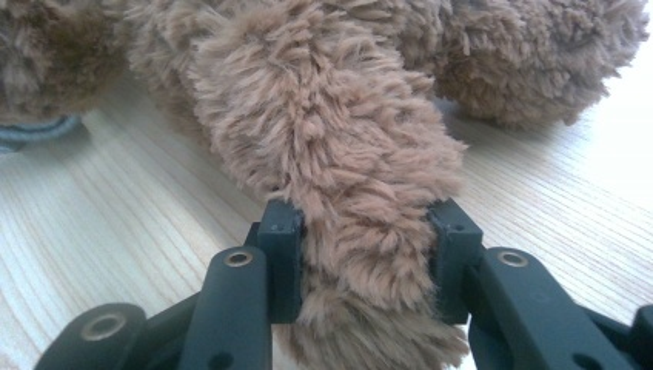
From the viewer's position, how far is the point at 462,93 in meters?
0.163

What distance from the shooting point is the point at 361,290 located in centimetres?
7.4

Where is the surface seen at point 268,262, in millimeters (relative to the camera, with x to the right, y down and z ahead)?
(-12, 17, 73)

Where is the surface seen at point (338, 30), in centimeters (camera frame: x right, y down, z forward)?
(0.3, -4.3, 9.2)

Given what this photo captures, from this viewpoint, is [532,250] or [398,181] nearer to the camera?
[398,181]

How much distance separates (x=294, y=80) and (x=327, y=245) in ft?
0.140

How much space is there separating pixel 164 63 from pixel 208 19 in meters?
0.041

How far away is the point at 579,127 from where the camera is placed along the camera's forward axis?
17.0 cm

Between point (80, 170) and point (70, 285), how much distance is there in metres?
0.073

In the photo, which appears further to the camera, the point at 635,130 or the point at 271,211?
the point at 635,130

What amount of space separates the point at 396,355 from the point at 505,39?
11.6 cm

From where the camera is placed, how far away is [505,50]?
0.412 ft

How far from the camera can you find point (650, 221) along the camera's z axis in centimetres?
13.7

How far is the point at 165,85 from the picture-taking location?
136 mm

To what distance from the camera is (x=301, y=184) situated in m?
0.082

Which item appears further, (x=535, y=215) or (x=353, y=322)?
(x=535, y=215)

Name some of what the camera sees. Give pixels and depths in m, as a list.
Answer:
- bench (116,208): 0.170 m

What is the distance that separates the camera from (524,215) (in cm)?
14.4
